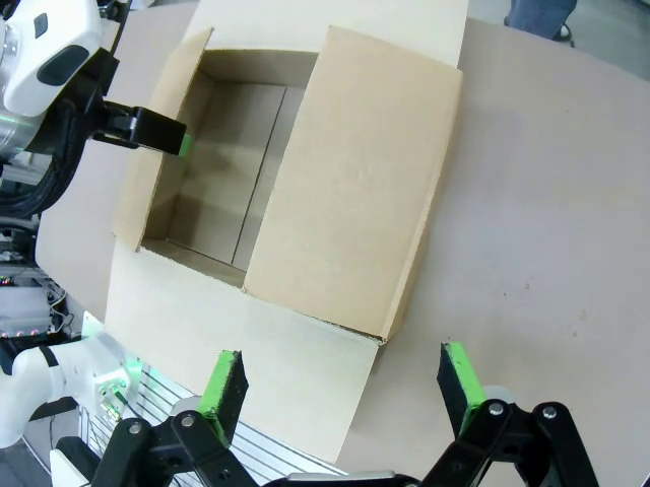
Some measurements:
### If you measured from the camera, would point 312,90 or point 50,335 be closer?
point 312,90

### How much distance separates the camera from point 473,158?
about 36.7 centimeters

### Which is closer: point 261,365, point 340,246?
point 340,246

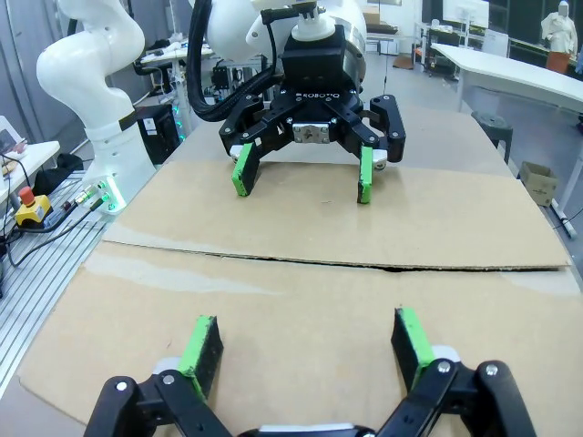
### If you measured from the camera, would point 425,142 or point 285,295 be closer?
point 285,295

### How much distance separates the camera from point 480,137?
about 56.1 centimeters

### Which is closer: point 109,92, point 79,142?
point 109,92

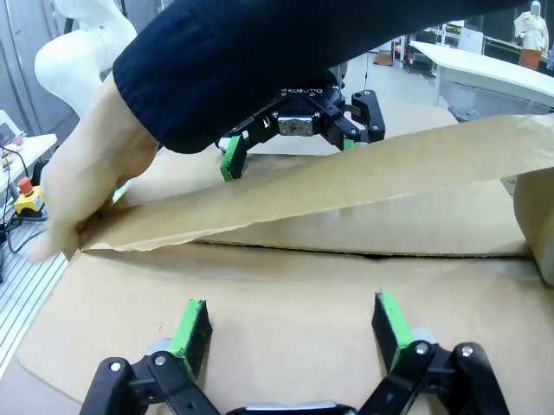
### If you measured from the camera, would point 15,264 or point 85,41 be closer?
point 85,41

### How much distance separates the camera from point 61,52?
about 38.6 centimeters

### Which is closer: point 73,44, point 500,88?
point 73,44

